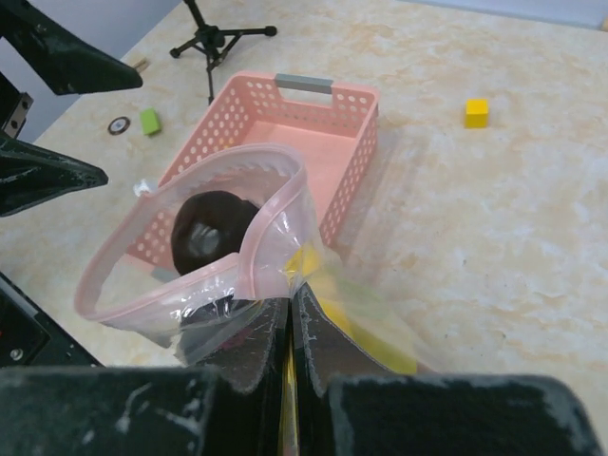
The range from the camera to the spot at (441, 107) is 22in.
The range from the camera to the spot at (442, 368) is 15in.
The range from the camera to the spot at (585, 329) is 15in.
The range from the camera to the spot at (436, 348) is 16in.
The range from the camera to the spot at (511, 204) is 18in.
